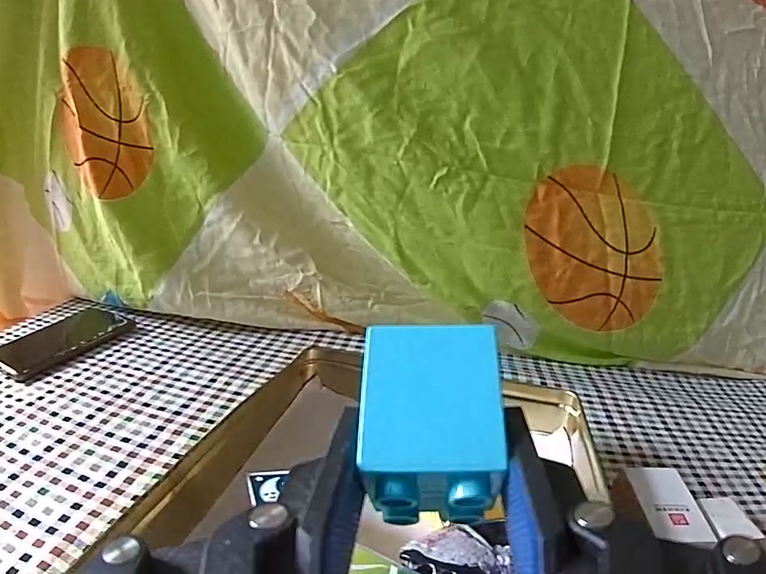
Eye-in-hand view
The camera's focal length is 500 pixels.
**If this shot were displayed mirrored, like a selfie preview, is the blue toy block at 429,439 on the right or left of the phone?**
left

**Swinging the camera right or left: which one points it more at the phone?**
left

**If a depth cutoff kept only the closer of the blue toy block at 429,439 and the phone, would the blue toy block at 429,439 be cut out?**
no

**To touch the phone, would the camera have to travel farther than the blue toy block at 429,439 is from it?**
yes

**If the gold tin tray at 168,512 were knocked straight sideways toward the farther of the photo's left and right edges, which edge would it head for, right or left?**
right

